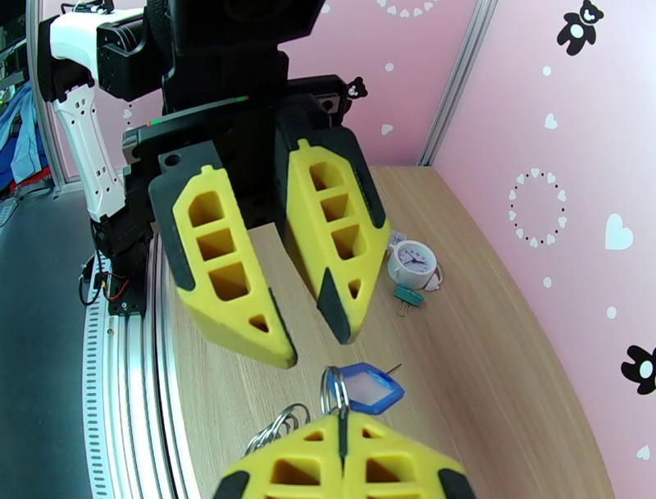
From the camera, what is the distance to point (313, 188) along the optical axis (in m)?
0.113

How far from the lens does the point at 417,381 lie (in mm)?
515

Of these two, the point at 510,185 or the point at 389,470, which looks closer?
the point at 389,470

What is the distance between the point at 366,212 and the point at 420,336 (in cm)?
49.7

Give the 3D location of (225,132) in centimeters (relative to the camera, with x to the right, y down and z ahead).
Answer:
(-4.3, -4.6, 11.6)

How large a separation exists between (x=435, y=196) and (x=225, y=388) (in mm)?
671

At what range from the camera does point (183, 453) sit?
0.365m

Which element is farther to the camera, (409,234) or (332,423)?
(409,234)

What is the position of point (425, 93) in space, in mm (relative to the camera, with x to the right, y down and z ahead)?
(230, -446, 834)

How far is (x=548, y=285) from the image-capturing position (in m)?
0.634

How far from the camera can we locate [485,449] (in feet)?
1.474

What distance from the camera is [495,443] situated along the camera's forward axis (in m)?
0.457

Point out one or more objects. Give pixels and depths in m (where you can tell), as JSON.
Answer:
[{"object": "small white clock", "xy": [414, 261], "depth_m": 0.642}, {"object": "blue key", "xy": [369, 387]}, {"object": "teal clip", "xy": [407, 296], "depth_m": 0.609}]

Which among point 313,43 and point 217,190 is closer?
point 217,190

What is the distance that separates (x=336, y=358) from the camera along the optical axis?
515mm

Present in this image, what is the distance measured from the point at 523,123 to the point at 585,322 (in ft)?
1.476

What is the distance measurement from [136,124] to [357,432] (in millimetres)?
804

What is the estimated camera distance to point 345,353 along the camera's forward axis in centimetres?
52.4
